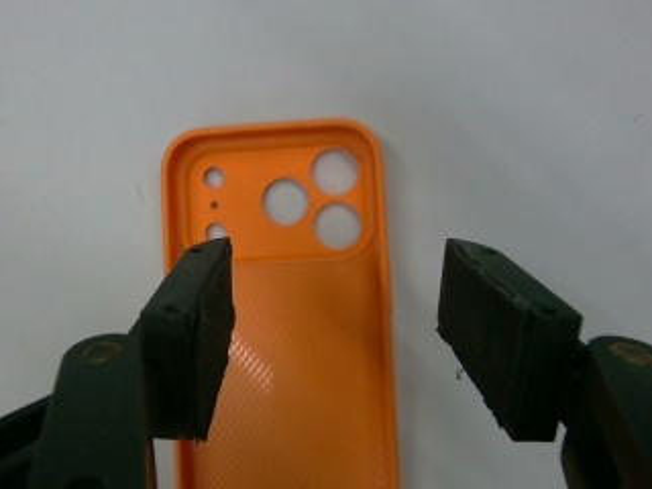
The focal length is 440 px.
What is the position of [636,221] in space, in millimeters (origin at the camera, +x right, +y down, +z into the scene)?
(106, -8, 157)

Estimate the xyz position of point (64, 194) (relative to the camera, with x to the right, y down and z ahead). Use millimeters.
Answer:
(-99, -19, 161)

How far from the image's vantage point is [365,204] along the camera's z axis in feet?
0.52

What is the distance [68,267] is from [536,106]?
0.18 m

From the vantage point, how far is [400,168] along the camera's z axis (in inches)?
6.28

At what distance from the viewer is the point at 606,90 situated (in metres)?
0.16

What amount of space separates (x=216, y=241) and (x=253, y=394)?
0.07 meters

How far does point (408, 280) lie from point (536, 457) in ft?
0.24

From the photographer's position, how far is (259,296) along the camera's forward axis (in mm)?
157

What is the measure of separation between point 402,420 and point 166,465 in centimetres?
8.6

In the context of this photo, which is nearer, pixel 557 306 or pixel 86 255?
pixel 557 306

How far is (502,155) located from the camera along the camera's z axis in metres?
0.16

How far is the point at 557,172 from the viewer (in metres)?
0.16

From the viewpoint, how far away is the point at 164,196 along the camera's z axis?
0.498 ft

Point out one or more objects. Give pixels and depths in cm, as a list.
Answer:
- case [306,347]: 15.6 cm

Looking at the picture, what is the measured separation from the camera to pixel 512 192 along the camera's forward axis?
0.16 metres

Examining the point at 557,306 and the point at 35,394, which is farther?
the point at 35,394
